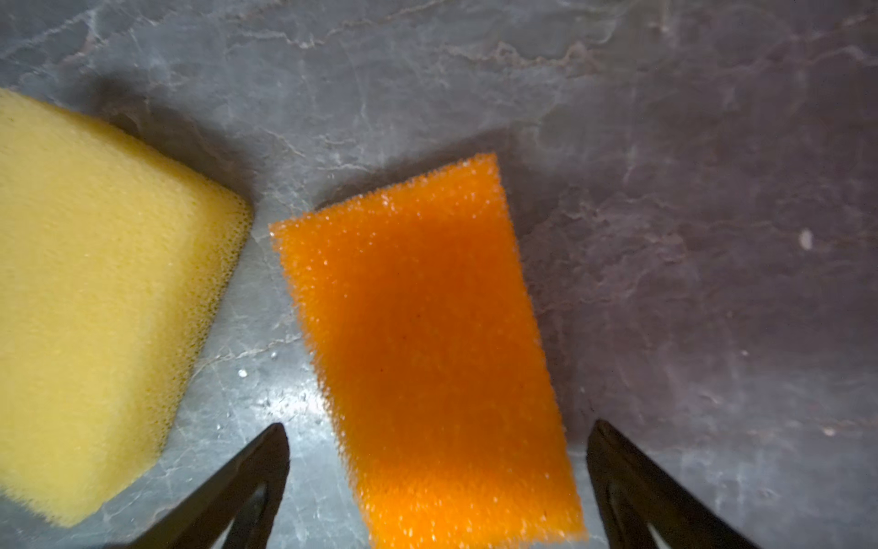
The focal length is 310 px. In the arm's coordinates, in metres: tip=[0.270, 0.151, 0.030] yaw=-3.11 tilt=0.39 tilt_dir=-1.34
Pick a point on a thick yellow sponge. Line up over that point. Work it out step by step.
Thick yellow sponge: at (104, 295)
Where the gripper would land: (436, 434)
Offset right in the picture ≈ -0.097 m
Offset up in the picture ≈ 0.043 m
Picture right, in the arm's axes = (cos(yaw), sin(yaw)) = (cos(-3.11), sin(-3.11)) = (-1.000, -0.032)
Picture up, in the arm's axes = (-sin(yaw), cos(yaw)) = (0.032, -1.000)
Move = offset right * picture right + offset up * picture up = -0.097 * (-1.000, -0.032) + 0.043 * (0.032, -1.000) = (0.098, -0.040) m
Goal = tip + move = (0.270, 0.151) + (0.098, -0.040) = (0.368, 0.111) m
Length of the move = sqrt(0.098^2 + (-0.040)^2) = 0.106 m
Lined up already (within 0.02 m)? 0.106 >= 0.02, so no
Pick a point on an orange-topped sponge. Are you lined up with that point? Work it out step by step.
Orange-topped sponge: at (422, 341)
Where the gripper would land: (436, 434)
Offset right in the picture ≈ -0.004 m
Offset up in the picture ≈ 0.029 m
Picture right, in the arm's axes = (cos(yaw), sin(yaw)) = (cos(-3.11), sin(-3.11)) = (-1.000, -0.032)
Picture up, in the arm's axes = (-sin(yaw), cos(yaw)) = (0.032, -1.000)
Move = offset right * picture right + offset up * picture up = -0.004 * (-1.000, -0.032) + 0.029 * (0.032, -1.000) = (0.005, -0.029) m
Goal = tip + move = (0.270, 0.151) + (0.005, -0.029) = (0.275, 0.122) m
Length of the move = sqrt(0.005^2 + (-0.029)^2) = 0.029 m
Lined up (within 0.02 m)? 0.029 >= 0.02, so no
